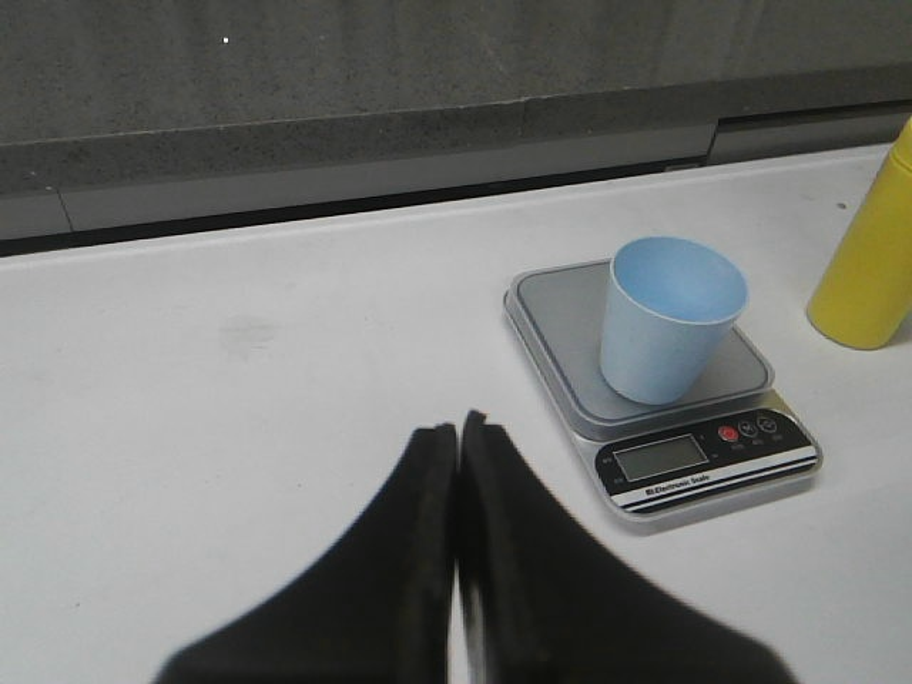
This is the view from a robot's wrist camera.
will need to grip the cup at column 676, row 299, how wide is it
Round it.
Answer: 7 centimeters
What's your best estimate of how long the cup at column 676, row 299 is? Round it.
Answer: 10 centimeters
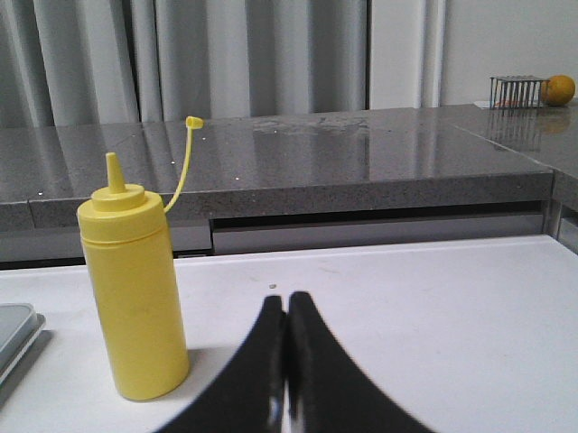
What's your best estimate of how long the bottle at column 127, row 248 is? Round it.
Answer: 20 centimeters
